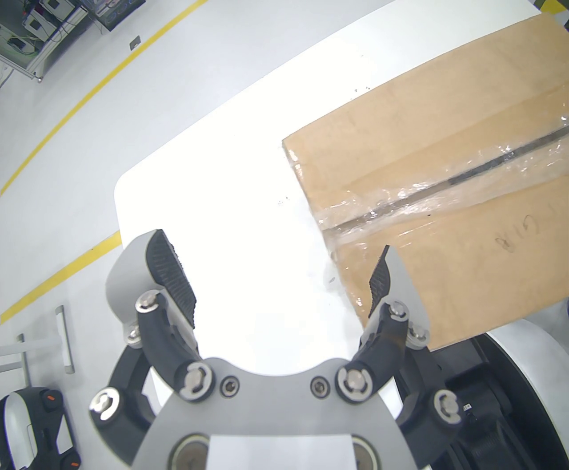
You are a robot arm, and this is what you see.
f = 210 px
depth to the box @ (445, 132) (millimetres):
180
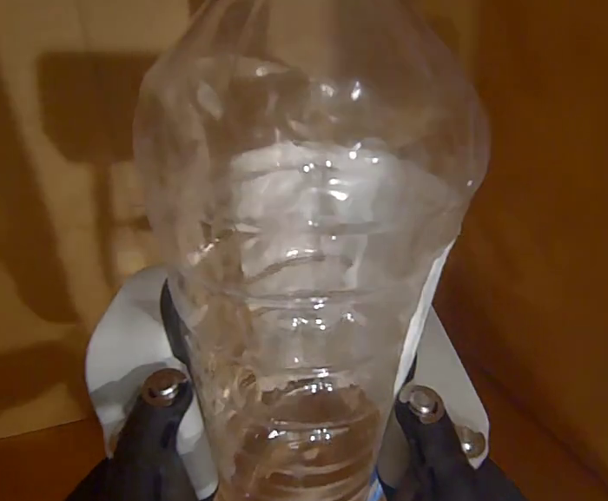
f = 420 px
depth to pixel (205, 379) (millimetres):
95
